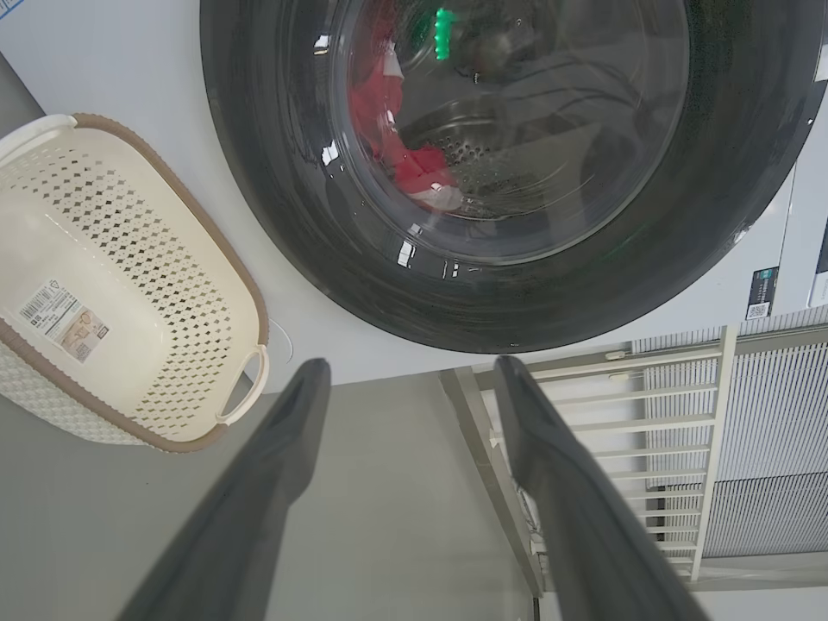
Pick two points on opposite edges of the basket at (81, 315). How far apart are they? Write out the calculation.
Actual size ~ 25.8 cm
Endpoints: (7, 397), (191, 195)
Size in the image = sqrt((191 - 7)**2 + (397 - 195)**2) = 273 px
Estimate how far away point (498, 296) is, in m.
0.46
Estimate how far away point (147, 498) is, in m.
0.50
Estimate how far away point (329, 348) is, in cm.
59.1
